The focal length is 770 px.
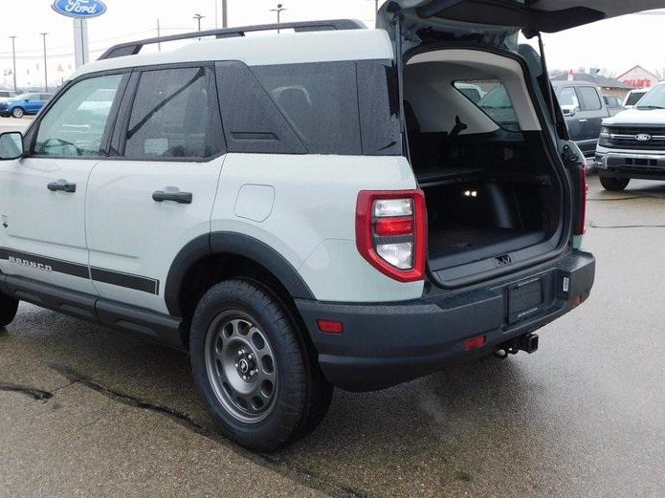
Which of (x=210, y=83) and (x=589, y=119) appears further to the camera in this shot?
(x=589, y=119)

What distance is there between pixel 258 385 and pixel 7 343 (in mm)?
2500

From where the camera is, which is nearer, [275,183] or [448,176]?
[275,183]

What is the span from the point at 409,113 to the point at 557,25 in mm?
1034

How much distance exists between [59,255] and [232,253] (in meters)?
1.54

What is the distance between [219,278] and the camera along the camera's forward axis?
3.86 meters

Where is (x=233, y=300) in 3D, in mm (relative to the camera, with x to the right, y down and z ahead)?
(-449, 235, 3586)

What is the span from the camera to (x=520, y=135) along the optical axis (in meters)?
4.49

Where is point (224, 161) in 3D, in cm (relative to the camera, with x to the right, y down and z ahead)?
(-50, -41, 363)

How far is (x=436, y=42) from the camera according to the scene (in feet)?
12.1

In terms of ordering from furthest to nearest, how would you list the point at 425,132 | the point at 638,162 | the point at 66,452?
the point at 638,162 > the point at 425,132 > the point at 66,452

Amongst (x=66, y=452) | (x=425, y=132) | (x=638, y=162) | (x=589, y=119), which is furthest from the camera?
(x=589, y=119)

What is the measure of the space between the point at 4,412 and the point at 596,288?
4.58m

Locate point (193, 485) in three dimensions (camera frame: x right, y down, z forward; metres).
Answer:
(-0.59, 1.01, 3.39)

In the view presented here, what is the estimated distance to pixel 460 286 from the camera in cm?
341

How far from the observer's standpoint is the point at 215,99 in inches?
148

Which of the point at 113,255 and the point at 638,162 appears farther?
the point at 638,162

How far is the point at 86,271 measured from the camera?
14.5ft

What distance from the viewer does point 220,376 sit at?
3843 millimetres

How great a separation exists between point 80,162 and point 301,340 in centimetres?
188

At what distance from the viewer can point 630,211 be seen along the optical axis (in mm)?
10762

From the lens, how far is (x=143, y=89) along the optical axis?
13.7ft

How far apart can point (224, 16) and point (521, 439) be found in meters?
20.3
